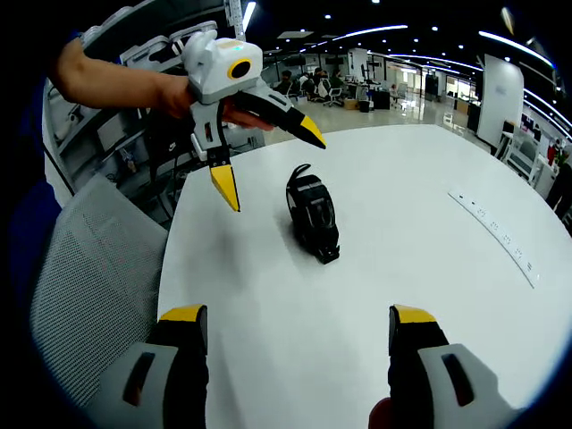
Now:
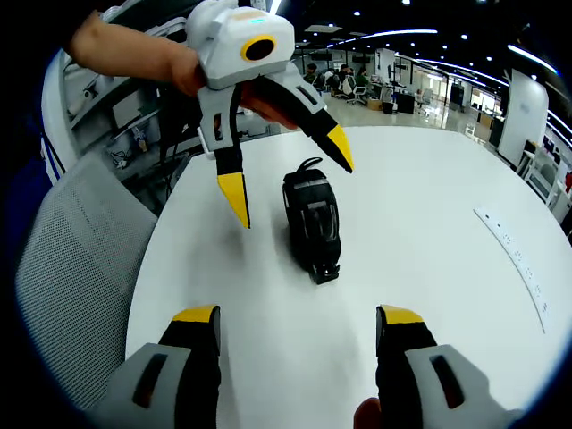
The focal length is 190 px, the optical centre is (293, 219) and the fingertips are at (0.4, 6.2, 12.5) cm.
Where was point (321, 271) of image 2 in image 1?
[325, 253]
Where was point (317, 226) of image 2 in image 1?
[320, 217]
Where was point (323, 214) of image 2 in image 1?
[323, 207]
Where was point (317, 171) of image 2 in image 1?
[313, 176]
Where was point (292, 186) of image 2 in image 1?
[296, 189]
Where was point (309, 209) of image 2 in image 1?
[312, 205]
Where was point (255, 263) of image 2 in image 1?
[265, 257]
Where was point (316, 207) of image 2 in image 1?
[317, 203]
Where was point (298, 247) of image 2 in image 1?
[305, 236]
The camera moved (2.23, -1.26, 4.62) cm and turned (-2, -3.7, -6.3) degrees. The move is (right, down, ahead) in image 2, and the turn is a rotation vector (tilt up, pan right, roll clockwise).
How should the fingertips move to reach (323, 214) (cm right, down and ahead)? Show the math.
In image 1: (323, 207)
Lens distortion: small
Without the rotation = (323, 207) rotated by (2, 3.7, 6.3) degrees = (337, 204)
Shift in x = 337 - 323 = 14 px
Pixels from centre = 337 - 293 = 44 px
Depth = (focal length * move right - pixels from centre * move ahead) / shift = (190 * 2.23 - 44 * 4.62) / 14 = (423.7 - 203.28) / 14 = 220.42 / 14 = 15.7 cm
Right of the camera = (x - centre x) * depth / focal length = (323 - 293) * 15.7 / 190 = 2.5 cm
Down from the camera = (y - centre y) * depth / focal length = (214 - 219) * 15.7 / 190 = -0.4 cm
From the fingertips = (right, down, depth) - fingertips = (2.5, -0.4, 15.7) - (0.4, 6.2, 12.5) = (2.1, -6.6, 3.2) cm
Would closing now pinch that exact spot? no
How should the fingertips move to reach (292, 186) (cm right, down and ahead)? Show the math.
In image 1: (296, 189)
Lens distortion: small
Without the rotation = (296, 189) rotated by (2, 3.7, 6.3) degrees = (312, 183)
Shift in x = 312 - 292 = 20 px
Pixels from centre = 312 - 293 = 19 px
Depth = (focal length * move right - pixels from centre * move ahead) / shift = (190 * 2.23 - 19 * 4.62) / 20 = (423.7 - 87.78) / 20 = 335.92 / 20 = 16.8 cm
Right of the camera = (x - centre x) * depth / focal length = (292 - 293) * 16.8 / 190 = -0.1 cm
Down from the camera = (y - centre y) * depth / focal length = (186 - 219) * 16.8 / 190 = -2.9 cm
From the fingertips = (right, down, depth) - fingertips = (-0.1, -2.9, 16.8) - (0.4, 6.2, 12.5) = (-0.5, -9.1, 4.3) cm
Would closing now pinch that exact spot? no
